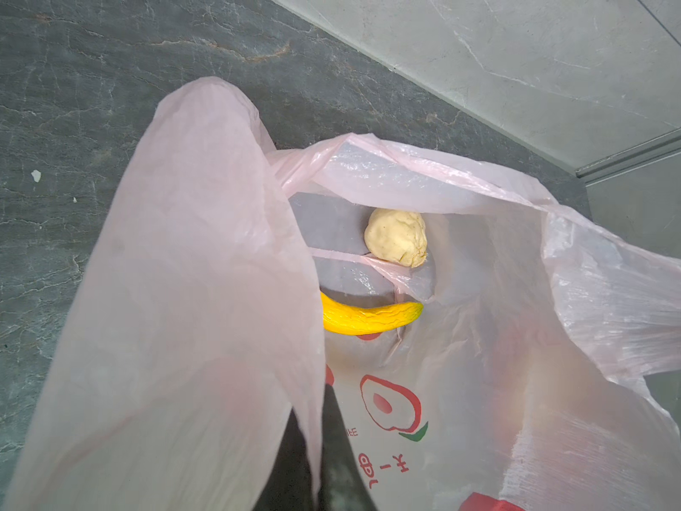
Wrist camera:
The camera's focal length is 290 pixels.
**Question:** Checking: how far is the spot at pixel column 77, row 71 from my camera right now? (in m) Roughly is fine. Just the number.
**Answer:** 0.25

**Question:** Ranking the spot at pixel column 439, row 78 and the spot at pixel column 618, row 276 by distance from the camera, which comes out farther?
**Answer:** spot at pixel column 439, row 78

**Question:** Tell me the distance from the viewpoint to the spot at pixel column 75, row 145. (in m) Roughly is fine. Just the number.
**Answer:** 0.24

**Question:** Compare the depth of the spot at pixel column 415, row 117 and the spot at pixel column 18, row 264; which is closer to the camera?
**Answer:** spot at pixel column 18, row 264

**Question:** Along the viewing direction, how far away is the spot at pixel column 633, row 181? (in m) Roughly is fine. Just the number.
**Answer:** 0.71

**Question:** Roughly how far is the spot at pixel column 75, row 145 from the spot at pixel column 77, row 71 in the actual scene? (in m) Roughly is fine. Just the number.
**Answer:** 0.08

